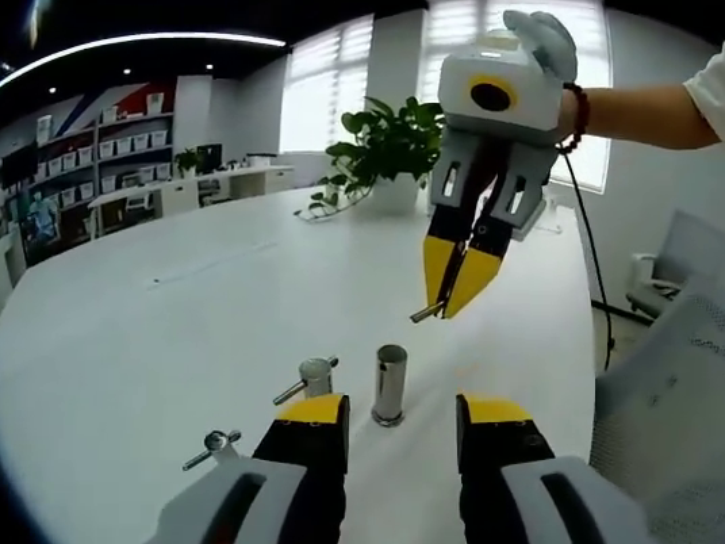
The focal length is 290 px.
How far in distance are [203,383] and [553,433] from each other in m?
0.304

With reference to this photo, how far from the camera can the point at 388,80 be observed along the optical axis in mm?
2419

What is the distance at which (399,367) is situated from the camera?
0.170m

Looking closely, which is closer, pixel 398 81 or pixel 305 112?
pixel 398 81

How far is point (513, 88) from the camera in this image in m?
0.108

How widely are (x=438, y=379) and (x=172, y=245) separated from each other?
0.633m

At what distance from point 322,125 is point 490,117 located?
12.072 feet

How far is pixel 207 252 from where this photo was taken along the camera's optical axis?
522mm

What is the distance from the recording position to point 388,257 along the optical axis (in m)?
0.511

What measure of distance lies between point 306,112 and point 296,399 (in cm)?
401.8

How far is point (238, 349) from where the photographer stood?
0.269 meters

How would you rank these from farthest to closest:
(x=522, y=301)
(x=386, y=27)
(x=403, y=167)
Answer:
(x=386, y=27)
(x=403, y=167)
(x=522, y=301)

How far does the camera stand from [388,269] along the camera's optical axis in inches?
18.17

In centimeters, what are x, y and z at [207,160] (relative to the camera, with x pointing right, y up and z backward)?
(-195.4, 134.9, -297.6)

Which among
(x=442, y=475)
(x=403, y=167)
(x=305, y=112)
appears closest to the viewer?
(x=442, y=475)

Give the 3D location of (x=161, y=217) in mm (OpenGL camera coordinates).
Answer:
(-2073, 541, -2357)

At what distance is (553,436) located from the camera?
0.161 meters

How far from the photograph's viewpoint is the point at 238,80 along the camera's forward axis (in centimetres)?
424.9

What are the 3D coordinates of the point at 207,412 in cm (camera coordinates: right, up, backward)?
(-13.2, -11.4, -19.2)

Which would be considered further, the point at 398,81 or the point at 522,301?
the point at 398,81

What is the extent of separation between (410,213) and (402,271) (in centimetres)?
45.0

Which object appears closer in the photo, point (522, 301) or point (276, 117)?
point (522, 301)

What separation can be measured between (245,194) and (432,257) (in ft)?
12.047
